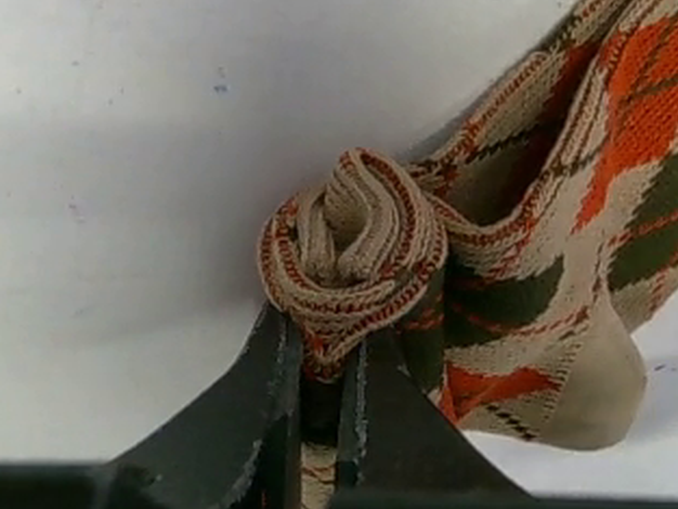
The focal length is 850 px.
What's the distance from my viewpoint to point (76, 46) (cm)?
12.7

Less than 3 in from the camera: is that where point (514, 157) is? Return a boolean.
false

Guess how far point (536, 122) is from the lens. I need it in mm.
159

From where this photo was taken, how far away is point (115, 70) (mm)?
131

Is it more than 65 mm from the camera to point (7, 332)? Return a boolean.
true

